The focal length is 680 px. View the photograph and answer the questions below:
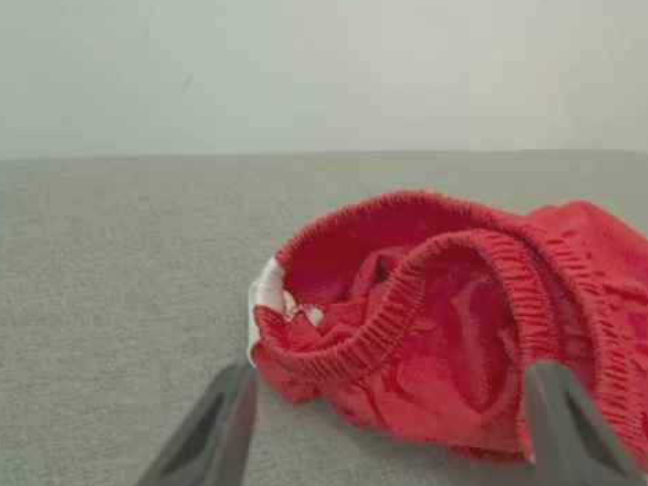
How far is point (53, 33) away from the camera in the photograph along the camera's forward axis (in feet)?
1.827

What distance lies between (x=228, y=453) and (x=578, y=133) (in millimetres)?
828

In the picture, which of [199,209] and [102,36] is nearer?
[199,209]

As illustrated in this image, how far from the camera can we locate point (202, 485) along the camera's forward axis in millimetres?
81

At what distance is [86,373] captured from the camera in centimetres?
24.2

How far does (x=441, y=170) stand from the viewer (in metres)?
0.486

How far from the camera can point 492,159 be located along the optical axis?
0.533 m

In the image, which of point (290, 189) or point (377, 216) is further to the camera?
point (290, 189)

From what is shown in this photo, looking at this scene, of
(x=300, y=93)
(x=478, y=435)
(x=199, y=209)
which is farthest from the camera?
(x=300, y=93)

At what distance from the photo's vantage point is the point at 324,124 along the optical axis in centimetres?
68.6

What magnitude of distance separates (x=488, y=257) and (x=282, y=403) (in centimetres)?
9.3

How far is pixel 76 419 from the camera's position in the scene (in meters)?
0.223

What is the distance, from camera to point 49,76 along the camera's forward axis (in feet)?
1.862

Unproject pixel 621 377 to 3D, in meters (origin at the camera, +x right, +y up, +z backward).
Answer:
(0.085, -0.038, -0.180)

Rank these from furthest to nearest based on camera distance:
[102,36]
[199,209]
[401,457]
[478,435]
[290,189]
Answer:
[102,36]
[290,189]
[199,209]
[401,457]
[478,435]

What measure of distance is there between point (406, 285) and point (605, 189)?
1.175ft

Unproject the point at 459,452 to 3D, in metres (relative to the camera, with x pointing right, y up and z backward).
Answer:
(0.050, -0.076, -0.233)

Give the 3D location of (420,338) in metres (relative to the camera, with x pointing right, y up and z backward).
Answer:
(0.033, -0.032, -0.221)

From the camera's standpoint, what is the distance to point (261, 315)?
0.238 metres

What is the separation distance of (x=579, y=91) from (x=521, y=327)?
682 mm

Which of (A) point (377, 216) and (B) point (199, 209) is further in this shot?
(B) point (199, 209)

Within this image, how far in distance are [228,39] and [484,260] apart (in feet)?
1.499

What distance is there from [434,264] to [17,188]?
24.3 cm
